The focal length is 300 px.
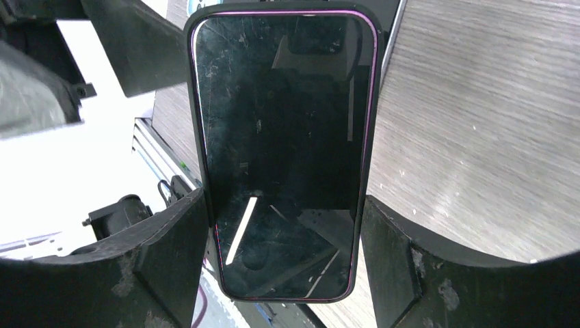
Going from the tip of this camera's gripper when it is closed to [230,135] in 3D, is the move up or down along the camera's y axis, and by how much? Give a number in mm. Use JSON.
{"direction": "up", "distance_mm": 29}

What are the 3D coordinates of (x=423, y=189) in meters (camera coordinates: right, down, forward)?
(0.105, 0.020, 0.235)

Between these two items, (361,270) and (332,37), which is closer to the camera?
(332,37)

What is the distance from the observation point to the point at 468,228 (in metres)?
0.214

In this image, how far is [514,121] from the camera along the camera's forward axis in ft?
0.620

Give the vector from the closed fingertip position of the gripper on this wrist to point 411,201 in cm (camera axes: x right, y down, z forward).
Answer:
(10.1, 1.4, 9.3)

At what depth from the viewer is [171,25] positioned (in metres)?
0.164

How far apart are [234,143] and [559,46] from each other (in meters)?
0.195

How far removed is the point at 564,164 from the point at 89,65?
67.8 centimetres

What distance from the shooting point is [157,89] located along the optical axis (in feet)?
0.603

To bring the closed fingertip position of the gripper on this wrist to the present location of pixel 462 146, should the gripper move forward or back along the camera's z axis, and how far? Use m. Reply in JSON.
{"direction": "forward", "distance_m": 0.062}

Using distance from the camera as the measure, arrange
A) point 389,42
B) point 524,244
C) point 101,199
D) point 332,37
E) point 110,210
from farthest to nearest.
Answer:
1. point 101,199
2. point 110,210
3. point 389,42
4. point 524,244
5. point 332,37

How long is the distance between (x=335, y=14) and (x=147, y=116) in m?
0.656

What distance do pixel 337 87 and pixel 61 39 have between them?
0.574ft

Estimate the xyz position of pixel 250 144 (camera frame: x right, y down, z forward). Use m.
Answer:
(-0.017, -0.009, 0.124)

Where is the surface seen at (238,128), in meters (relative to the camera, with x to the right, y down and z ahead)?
(-0.022, -0.015, 0.122)

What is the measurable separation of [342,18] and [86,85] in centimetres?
16.9

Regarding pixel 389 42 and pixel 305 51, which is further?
pixel 389 42

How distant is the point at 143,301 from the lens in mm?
77

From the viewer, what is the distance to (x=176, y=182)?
522 millimetres

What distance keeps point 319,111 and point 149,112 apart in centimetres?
64.1

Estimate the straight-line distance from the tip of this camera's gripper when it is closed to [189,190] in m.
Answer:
0.394

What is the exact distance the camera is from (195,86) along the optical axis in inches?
4.52

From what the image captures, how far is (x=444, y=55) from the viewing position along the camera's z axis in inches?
8.39

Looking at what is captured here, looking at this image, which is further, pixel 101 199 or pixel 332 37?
pixel 101 199

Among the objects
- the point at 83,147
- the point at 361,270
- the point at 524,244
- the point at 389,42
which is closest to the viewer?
the point at 524,244

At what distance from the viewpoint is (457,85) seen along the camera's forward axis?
0.209 metres
